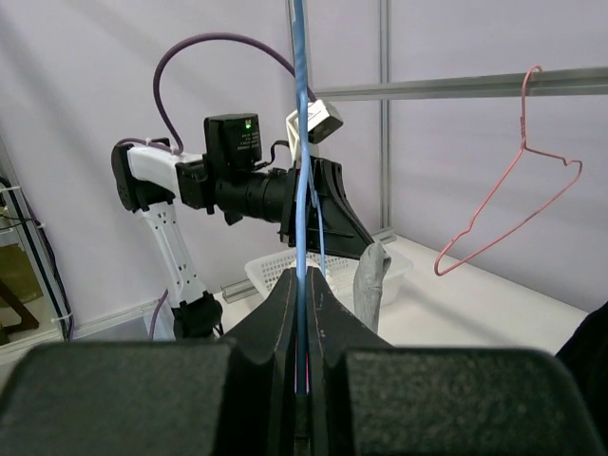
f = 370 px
1. Which one is closer up, point [557, 407] or point [397, 268]?
(a) point [397, 268]
(b) point [557, 407]
(b)
2. Which one is closer up, point [269, 322] or point [225, 166]?
(a) point [225, 166]
(b) point [269, 322]
(b)
3. Which one is closer up, point [210, 311] or point [28, 283]?
(a) point [210, 311]
(b) point [28, 283]
(a)
4. Distance of point [459, 248] from the lens?
(a) 27 inches
(b) 43 inches
(c) 114 inches
(d) 70 inches
(b)
5. what is distance between point [557, 407] and point [28, 283]
(a) 208 inches
(b) 111 inches
(b)
6. how far is point [269, 322] from point [210, 311] in real life
(a) 26 inches
(b) 38 inches
(a)
7. Estimate the true distance between point [459, 248] and point [225, 166].
(a) 34 inches
(b) 74 inches
(a)
